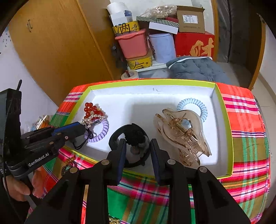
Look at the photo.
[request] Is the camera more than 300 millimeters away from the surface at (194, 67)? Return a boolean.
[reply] true
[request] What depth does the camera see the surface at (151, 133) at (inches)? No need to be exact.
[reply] 6
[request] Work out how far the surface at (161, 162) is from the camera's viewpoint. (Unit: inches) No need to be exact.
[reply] 3
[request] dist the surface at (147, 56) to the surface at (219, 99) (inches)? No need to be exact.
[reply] 30
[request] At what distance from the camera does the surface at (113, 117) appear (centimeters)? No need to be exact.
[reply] 20
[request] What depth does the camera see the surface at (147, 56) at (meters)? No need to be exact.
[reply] 0.74
